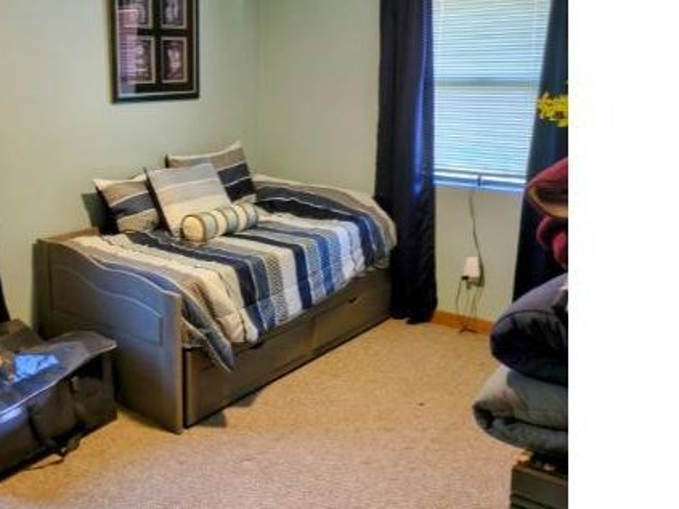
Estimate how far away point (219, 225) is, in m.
3.592
